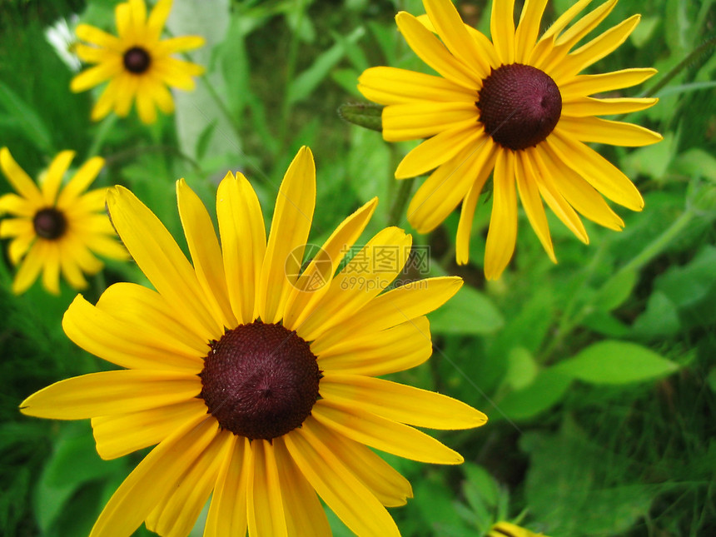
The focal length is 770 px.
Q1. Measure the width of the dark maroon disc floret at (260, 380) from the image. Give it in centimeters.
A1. 1.9 cm

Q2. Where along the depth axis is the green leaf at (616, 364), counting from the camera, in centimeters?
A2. 19.6 cm

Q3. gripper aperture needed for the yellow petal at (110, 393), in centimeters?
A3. 0.7 cm

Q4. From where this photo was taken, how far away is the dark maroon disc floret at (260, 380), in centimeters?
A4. 12.3 cm

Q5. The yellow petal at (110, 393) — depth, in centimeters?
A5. 12.3 cm

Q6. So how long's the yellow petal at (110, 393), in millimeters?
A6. 29 mm

